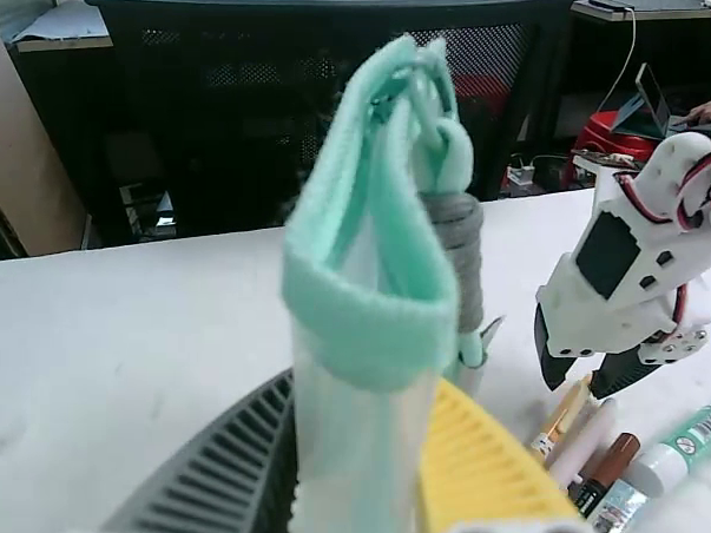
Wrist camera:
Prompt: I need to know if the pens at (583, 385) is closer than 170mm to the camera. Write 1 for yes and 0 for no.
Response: 0

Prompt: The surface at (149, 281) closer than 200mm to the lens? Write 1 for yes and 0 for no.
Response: 0

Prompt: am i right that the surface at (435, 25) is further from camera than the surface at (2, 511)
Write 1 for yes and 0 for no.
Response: 1

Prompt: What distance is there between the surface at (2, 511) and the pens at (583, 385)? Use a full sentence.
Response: In the real scene, the surface at (2, 511) and the pens at (583, 385) are separated by 333mm, point to point.

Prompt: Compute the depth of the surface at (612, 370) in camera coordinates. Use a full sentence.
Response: From where the picture was taken, the surface at (612, 370) is about 294mm away.

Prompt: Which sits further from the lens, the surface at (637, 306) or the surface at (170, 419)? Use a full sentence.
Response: Measured from the camera, the farther of the surface at (170, 419) and the surface at (637, 306) is the surface at (170, 419).

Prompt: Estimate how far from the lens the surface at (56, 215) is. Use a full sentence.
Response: From where the picture was taken, the surface at (56, 215) is about 1252mm away.

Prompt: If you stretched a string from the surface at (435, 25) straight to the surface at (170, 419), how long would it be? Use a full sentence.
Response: The distance separating the surface at (435, 25) and the surface at (170, 419) is roughly 452mm.

